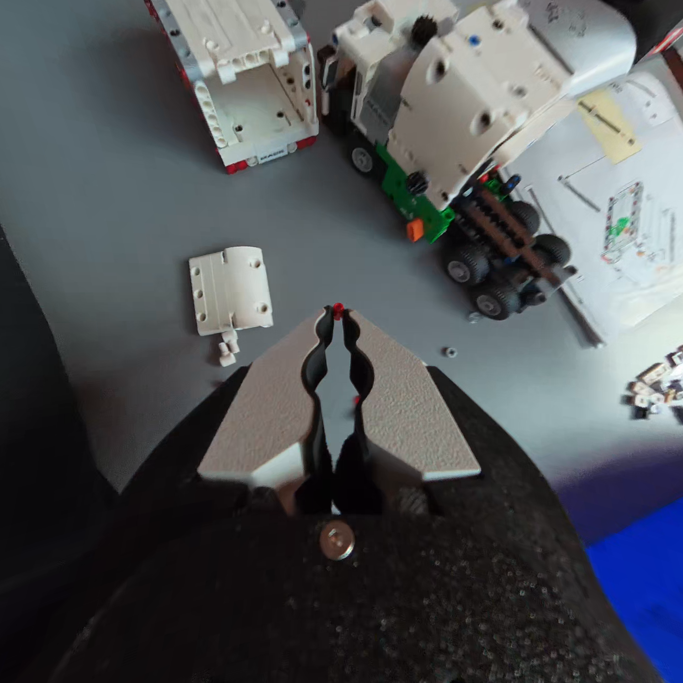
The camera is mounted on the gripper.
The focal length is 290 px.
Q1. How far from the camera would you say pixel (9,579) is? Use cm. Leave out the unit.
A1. 14.9

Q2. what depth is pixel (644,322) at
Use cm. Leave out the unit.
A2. 23.2

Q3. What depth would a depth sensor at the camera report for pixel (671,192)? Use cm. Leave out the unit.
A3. 24.6

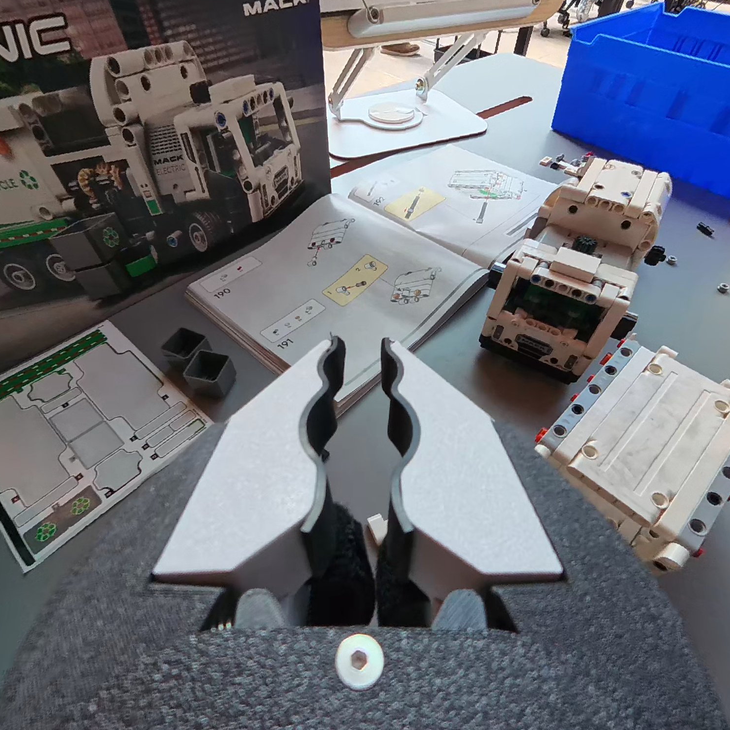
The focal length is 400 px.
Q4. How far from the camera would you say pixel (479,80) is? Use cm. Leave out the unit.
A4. 66.5

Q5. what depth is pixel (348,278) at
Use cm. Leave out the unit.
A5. 33.7

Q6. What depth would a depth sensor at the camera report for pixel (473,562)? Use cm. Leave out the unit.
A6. 6.3

